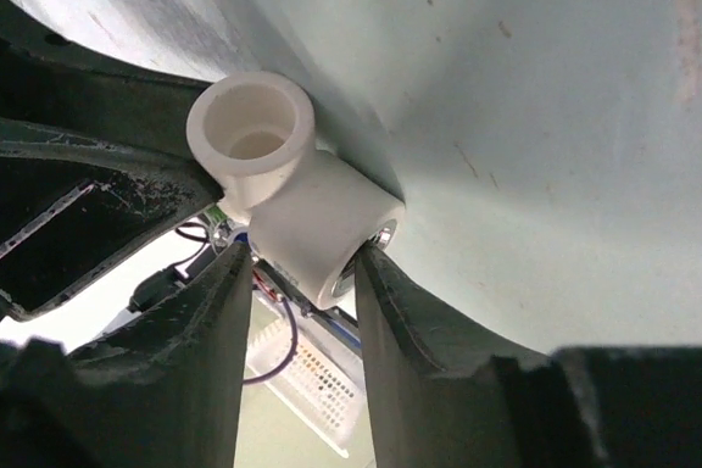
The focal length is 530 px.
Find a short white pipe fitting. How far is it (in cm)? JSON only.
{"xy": [312, 207], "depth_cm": 13.9}
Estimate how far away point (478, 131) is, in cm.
9.7
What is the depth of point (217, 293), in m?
0.10
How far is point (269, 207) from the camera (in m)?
0.14
